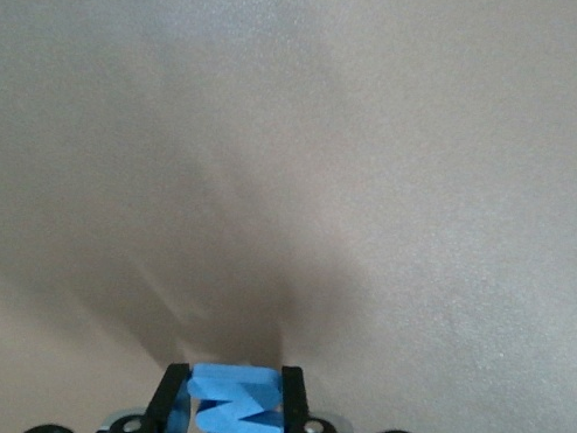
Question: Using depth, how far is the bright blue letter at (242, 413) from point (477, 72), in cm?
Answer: 13.7 cm

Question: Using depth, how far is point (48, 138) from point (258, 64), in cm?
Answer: 8.1 cm

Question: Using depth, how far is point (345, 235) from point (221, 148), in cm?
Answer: 5.3 cm

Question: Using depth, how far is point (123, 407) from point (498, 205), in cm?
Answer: 16.0 cm

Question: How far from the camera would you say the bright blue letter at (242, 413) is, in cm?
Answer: 15.2 cm

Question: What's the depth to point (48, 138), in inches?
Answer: 6.3 in

